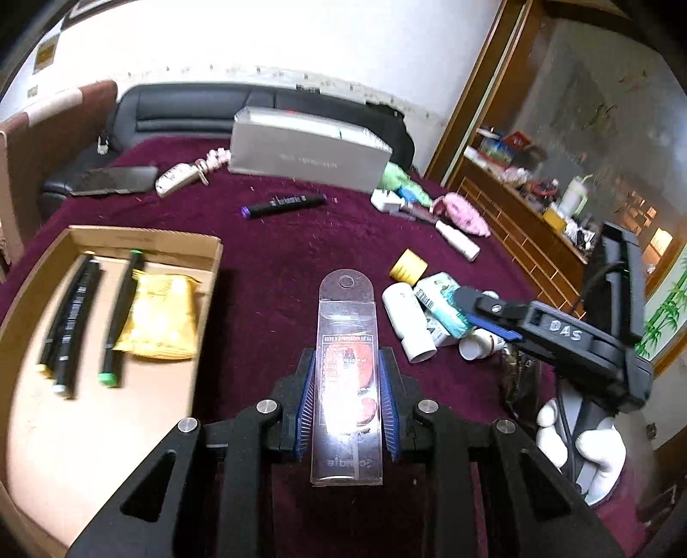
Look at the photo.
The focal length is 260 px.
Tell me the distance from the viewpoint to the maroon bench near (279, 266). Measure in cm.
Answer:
approx. 28.0 cm
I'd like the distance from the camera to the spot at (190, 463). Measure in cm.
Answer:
approx. 4.9 cm
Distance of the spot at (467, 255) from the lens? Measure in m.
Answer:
approx. 0.432 m
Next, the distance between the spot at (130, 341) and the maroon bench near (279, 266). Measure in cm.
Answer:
approx. 17.3 cm
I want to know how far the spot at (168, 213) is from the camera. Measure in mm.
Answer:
approx. 281 mm
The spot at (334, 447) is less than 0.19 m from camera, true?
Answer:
yep
